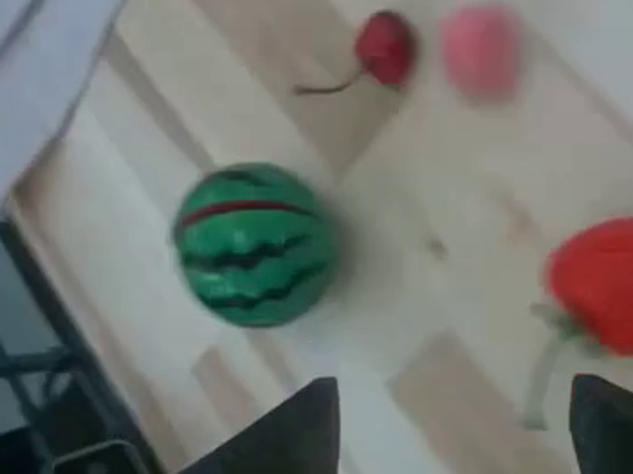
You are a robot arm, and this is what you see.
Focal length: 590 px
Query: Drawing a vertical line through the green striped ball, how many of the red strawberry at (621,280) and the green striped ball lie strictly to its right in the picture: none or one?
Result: one
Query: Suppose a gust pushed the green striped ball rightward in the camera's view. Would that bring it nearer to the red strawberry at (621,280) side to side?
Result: yes
